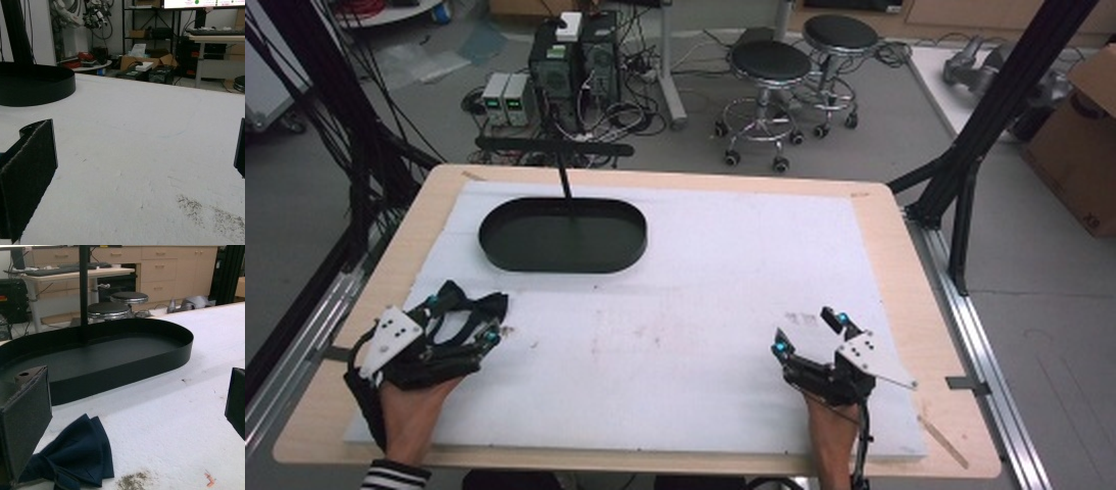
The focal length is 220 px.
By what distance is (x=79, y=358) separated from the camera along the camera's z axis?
331mm

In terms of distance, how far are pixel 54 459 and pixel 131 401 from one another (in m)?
0.10

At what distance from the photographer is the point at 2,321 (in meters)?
1.54

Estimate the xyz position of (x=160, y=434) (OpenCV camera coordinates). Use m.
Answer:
(0.034, 0.060, 0.198)

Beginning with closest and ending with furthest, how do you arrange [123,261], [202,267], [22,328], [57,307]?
[57,307], [22,328], [123,261], [202,267]

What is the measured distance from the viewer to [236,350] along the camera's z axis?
37.0cm

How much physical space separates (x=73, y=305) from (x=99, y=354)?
182.1 centimetres

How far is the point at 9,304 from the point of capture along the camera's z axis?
2.55 metres

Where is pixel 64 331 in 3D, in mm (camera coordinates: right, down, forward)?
(-94, -59, 358)

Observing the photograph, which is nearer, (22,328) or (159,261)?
(22,328)

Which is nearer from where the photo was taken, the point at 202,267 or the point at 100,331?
the point at 100,331

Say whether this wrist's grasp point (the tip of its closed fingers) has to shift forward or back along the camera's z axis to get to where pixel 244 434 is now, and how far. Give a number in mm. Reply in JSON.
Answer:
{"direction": "back", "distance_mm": 23}

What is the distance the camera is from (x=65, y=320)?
255.2 cm

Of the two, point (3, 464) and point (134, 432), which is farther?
point (134, 432)

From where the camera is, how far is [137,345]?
0.38 metres

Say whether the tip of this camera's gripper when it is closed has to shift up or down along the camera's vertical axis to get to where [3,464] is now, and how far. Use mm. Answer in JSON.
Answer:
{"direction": "down", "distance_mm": 22}

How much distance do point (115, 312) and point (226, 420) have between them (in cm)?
129.0

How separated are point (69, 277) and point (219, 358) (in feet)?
4.34

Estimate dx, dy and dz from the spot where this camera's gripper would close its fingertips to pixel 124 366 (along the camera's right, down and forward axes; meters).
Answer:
(-0.006, -0.007, 0.140)

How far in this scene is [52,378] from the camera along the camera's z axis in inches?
10.97

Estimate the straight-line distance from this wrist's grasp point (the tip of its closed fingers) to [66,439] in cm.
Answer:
8.6

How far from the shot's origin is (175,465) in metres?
0.17

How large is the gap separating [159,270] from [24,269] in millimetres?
2091

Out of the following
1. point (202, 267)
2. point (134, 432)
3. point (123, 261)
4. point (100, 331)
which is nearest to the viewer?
point (134, 432)

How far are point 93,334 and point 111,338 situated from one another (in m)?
0.04

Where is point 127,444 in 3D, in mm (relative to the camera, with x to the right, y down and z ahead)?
(4, 65, 187)

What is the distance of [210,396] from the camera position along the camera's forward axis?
25.0 cm
